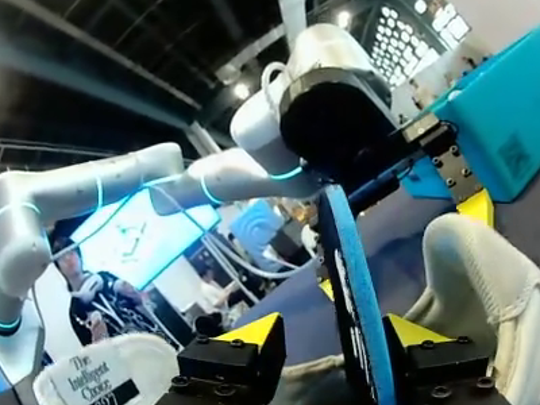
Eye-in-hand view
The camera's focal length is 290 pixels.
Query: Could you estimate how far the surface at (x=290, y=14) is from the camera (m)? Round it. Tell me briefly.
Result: The camera sees the surface at (x=290, y=14) at a depth of 5.43 m.
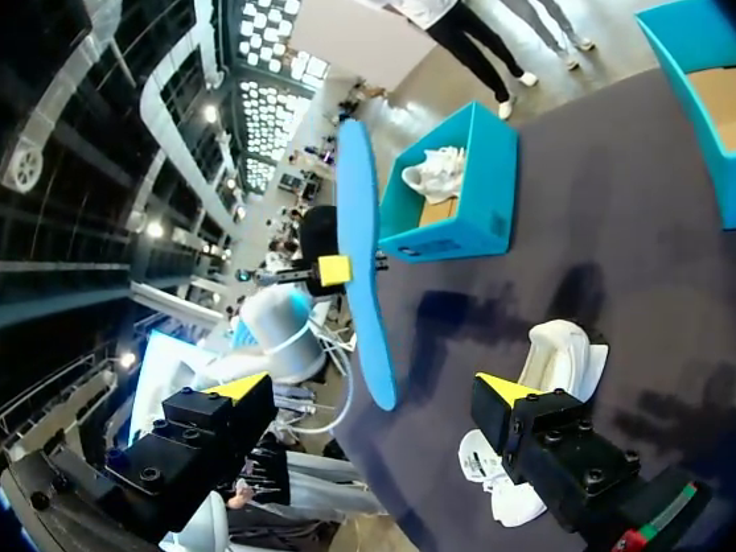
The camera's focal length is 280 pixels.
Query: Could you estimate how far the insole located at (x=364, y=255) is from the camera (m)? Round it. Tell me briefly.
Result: The camera sees the insole located at (x=364, y=255) at a depth of 0.21 m.
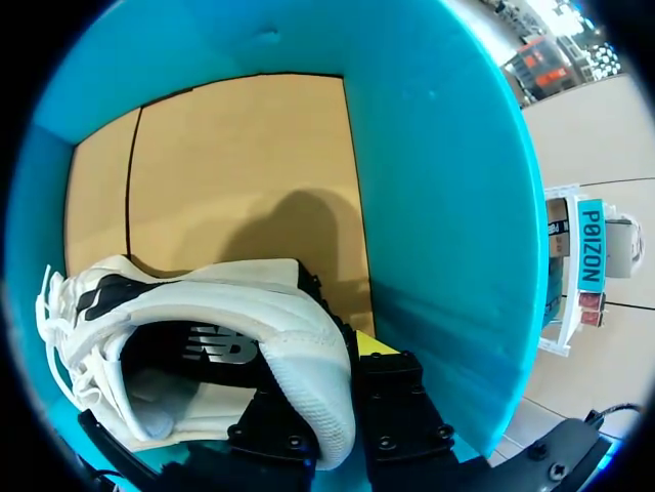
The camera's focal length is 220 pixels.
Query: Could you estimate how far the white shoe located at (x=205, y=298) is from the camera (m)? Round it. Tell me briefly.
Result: The camera sees the white shoe located at (x=205, y=298) at a depth of 0.07 m.
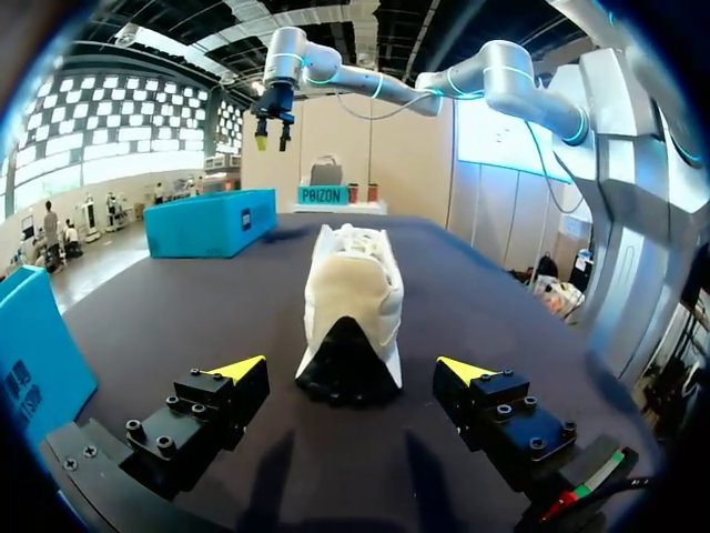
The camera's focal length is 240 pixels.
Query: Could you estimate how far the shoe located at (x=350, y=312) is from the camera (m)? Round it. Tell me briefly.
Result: The camera sees the shoe located at (x=350, y=312) at a depth of 0.15 m.
